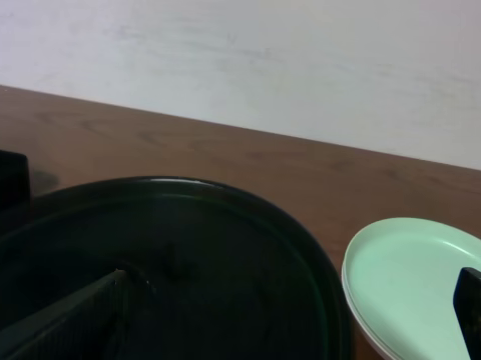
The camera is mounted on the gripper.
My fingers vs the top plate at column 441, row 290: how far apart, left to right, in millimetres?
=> 148 mm right.
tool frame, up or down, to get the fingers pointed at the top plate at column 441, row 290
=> Down.
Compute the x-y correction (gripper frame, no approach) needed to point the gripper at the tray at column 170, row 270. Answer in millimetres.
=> 112 mm left, 136 mm down.
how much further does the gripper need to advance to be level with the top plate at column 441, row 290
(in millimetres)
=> 170 mm.
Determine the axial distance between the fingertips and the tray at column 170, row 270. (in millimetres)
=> 171 mm.
